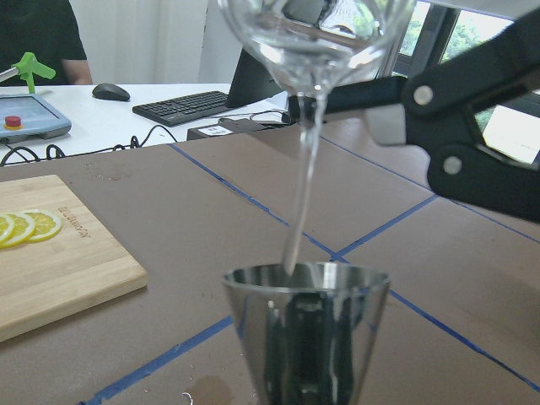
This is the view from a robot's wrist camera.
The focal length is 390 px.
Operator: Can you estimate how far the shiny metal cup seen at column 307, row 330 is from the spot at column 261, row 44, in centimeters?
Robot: roughly 7 cm
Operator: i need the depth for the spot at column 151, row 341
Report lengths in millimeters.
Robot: roughly 353 mm
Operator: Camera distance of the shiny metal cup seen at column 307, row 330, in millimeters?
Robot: roughly 95 mm
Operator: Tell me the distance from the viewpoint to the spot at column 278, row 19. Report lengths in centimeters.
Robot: roughly 10 cm
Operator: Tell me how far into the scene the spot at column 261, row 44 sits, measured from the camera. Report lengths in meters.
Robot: roughly 0.10 m
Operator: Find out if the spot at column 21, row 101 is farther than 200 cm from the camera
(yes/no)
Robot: no
